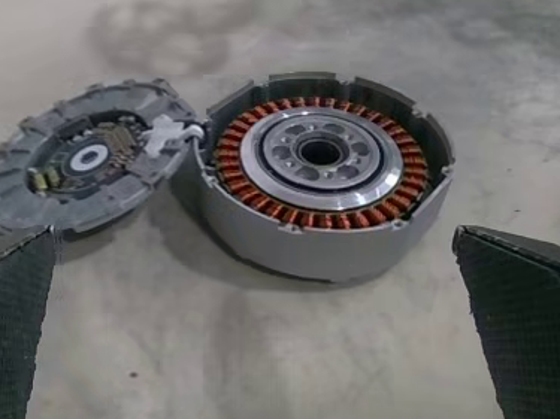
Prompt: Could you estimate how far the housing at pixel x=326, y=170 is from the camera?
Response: 0.205 m

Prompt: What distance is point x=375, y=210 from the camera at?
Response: 0.196 m

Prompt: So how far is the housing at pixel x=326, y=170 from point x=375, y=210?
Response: 0.022 m

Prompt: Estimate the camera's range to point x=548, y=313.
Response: 0.080 m

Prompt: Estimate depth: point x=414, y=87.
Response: 0.290 m

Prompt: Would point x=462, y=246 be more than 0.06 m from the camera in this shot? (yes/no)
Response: yes

